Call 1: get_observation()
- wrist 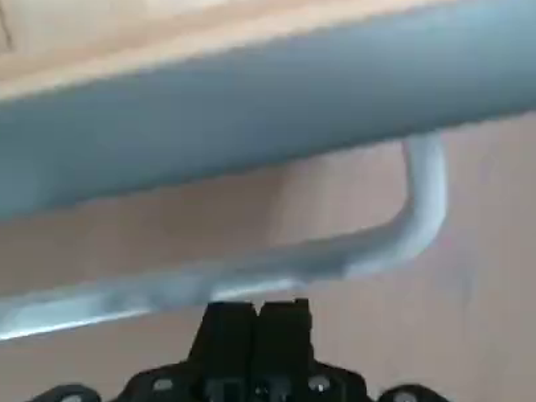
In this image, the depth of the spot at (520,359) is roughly 0.385 meters.
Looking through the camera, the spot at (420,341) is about 0.391 meters away.
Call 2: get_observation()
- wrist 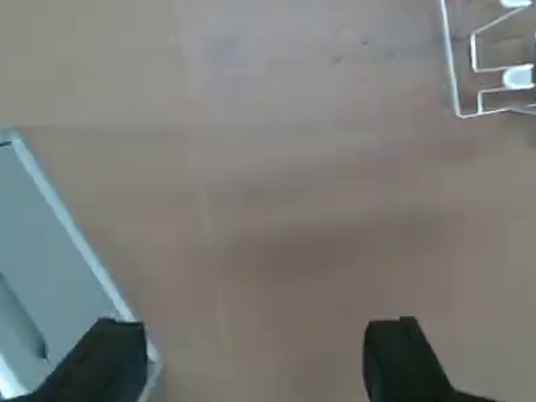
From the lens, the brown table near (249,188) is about 0.621 meters away.
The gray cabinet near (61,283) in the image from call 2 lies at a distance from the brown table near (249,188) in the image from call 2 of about 0.235 meters.
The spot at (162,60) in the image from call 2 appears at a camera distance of 0.593 meters.
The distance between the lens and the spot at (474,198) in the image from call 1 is 0.366 meters.
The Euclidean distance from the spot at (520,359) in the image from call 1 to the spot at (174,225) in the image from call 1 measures 0.281 meters.
